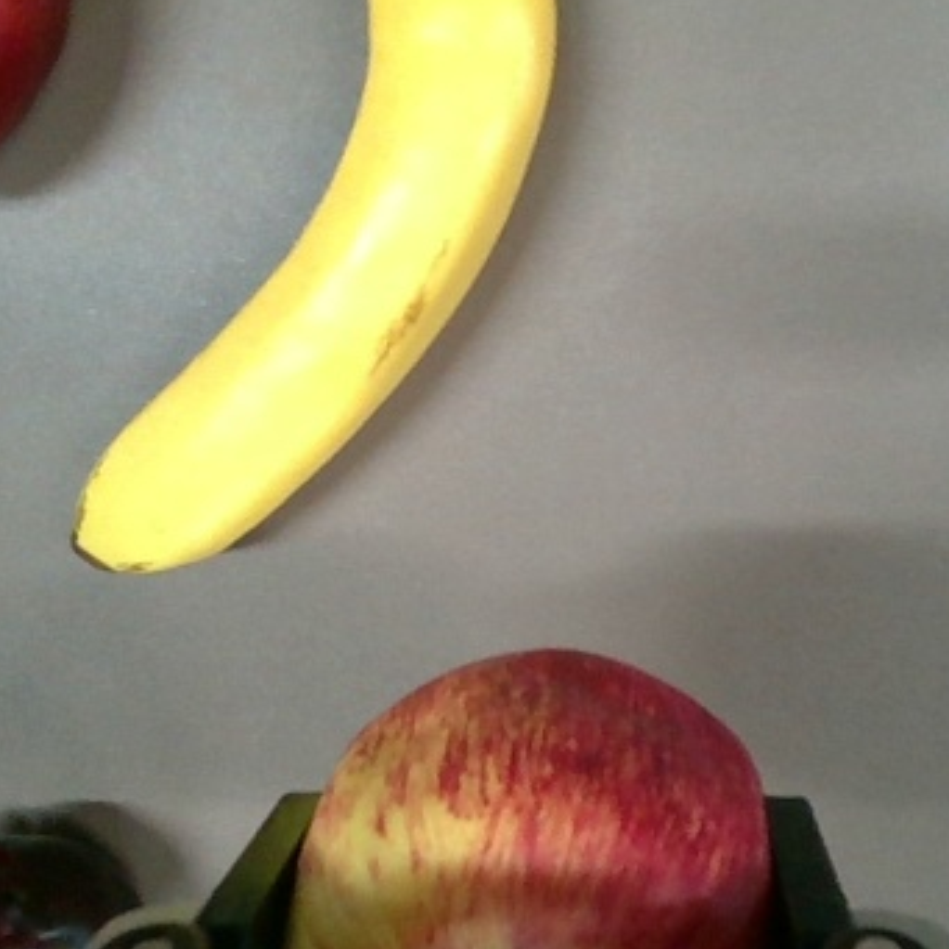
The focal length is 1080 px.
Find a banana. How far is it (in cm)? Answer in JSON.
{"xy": [393, 246], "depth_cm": 21.8}
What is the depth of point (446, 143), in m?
0.22
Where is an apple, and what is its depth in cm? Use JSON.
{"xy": [530, 928], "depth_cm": 12.1}
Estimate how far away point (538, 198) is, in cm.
25.3
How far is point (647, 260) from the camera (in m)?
0.25
